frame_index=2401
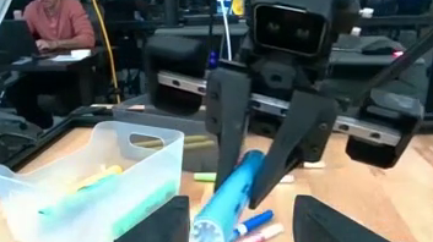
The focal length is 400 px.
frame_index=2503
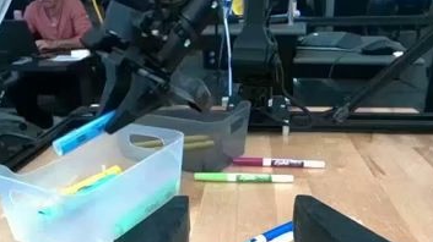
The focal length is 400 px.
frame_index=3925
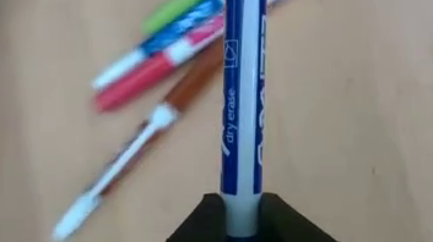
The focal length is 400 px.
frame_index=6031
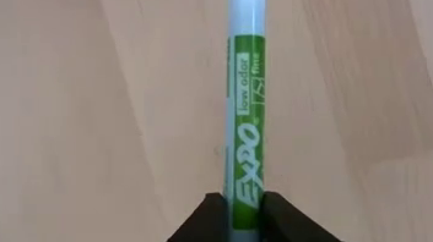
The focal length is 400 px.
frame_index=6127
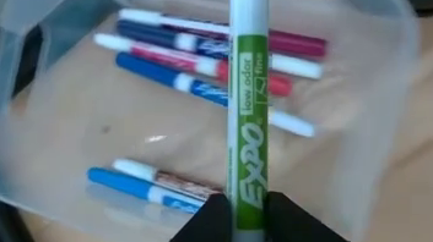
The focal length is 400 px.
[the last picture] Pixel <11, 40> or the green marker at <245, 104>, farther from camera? Pixel <11, 40>
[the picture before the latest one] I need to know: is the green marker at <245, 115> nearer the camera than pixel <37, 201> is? Yes
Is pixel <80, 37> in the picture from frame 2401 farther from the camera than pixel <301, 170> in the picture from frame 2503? Yes
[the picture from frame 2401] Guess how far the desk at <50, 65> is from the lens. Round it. 7 ft
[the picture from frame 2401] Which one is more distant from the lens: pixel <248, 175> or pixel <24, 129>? Pixel <24, 129>
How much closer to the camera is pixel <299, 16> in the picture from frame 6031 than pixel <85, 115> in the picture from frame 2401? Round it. 2 ft
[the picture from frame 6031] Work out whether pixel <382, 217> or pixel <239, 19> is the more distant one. Pixel <382, 217>
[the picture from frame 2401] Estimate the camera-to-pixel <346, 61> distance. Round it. 4 ft
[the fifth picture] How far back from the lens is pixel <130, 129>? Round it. 1 ft
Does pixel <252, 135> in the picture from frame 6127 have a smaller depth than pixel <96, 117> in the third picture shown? Yes
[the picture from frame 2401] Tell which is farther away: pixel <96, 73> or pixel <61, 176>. Pixel <96, 73>
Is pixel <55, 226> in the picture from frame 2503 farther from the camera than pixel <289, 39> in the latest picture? Yes
